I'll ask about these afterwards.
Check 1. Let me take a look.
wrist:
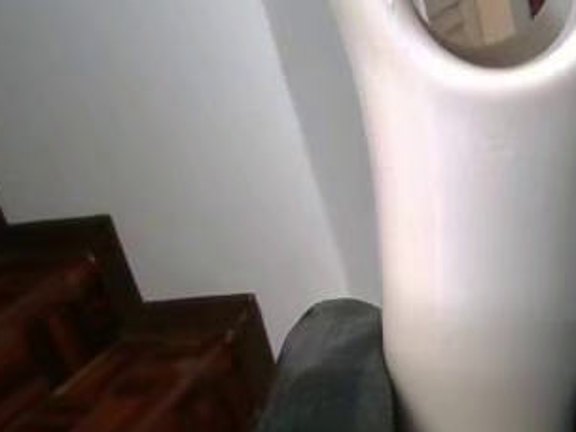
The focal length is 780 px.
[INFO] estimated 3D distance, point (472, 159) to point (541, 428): 28 mm.
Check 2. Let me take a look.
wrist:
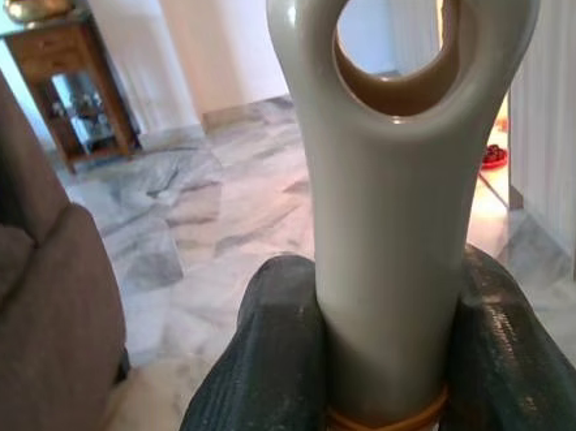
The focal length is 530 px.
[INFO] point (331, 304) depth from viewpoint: 72 mm.
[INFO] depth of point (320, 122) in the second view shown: 61 mm.
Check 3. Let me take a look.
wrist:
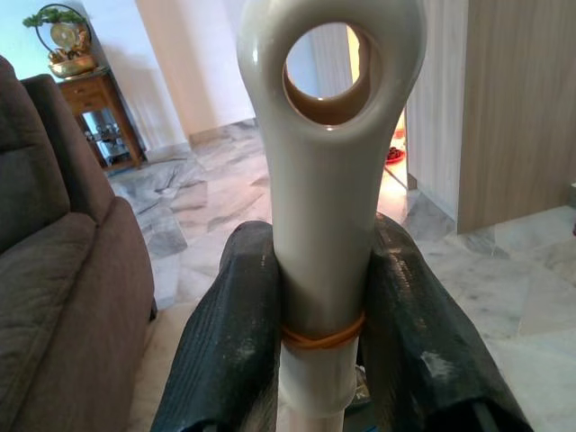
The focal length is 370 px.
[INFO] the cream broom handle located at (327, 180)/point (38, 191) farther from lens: Point (38, 191).
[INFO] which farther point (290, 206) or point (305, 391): Point (305, 391).
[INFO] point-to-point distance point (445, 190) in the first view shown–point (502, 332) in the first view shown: 14 mm.
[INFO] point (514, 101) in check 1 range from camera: 59 mm.
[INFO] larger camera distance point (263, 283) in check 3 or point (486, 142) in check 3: Point (486, 142) in check 3.
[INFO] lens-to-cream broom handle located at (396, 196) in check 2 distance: 61 mm.
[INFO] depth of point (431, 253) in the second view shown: 65 mm.
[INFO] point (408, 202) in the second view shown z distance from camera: 61 mm.
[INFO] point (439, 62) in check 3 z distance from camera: 1152 mm.
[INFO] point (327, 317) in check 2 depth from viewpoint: 74 mm.
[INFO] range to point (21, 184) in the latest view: 834 mm.
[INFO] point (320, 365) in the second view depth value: 67 mm.
